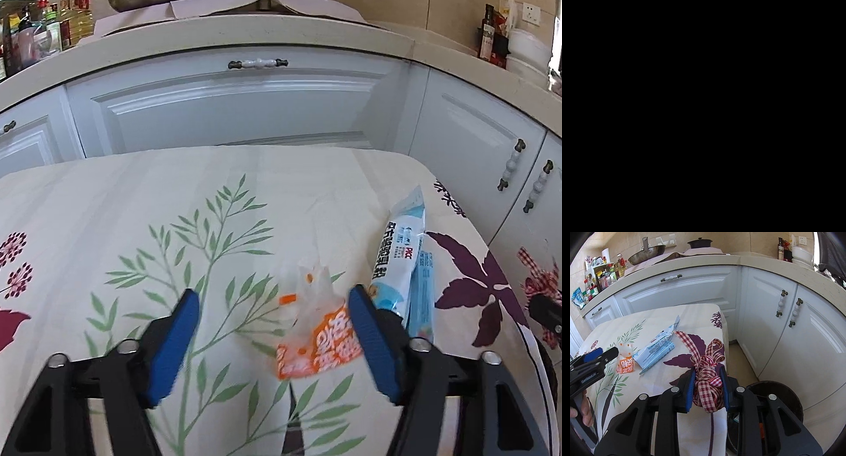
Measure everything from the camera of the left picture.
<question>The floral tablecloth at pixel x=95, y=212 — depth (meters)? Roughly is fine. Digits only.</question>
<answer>0.23</answer>
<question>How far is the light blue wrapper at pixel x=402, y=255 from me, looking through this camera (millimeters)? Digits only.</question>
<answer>169</answer>
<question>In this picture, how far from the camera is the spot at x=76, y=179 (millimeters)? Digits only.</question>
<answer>276</answer>
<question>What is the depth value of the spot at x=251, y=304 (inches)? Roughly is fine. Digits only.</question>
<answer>7</answer>
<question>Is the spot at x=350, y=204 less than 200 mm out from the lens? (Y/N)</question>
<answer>N</answer>
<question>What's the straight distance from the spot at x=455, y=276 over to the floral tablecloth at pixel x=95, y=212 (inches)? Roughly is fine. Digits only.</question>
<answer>14</answer>
